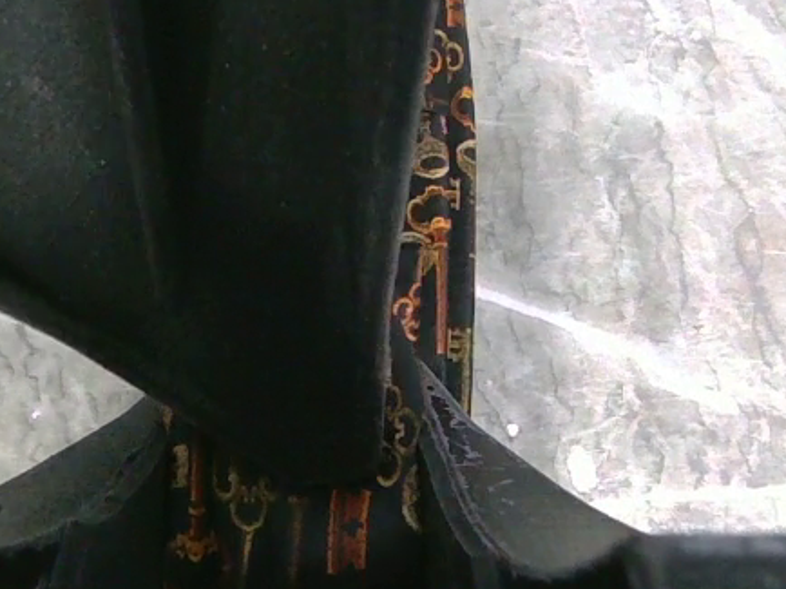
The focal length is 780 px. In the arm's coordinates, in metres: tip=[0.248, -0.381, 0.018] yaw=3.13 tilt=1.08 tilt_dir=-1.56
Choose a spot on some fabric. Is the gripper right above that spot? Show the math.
Fabric: pixel (292, 579)
Where the gripper would land: (313, 375)
Error right in the image: about 0.001 m
Error up in the image: about -0.029 m
Image right, in the arm's axes = (cos(yaw), sin(yaw)) = (cos(3.13), sin(3.13)) = (-1.000, 0.012)
Image up, in the arm's axes = (-sin(yaw), cos(yaw)) = (-0.012, -1.000)
Move = error right * image right + error up * image up = 0.001 * (-1.000, 0.012) + (-0.029) * (-0.012, -1.000) = (-0.001, 0.029) m
New position = tip + move = (0.248, -0.381) + (-0.001, 0.029) = (0.247, -0.352) m
Length of the move = sqrt((-0.001)^2 + 0.029^2) = 0.029 m
Lined up (within 0.02 m)? 0.029 >= 0.02, so no
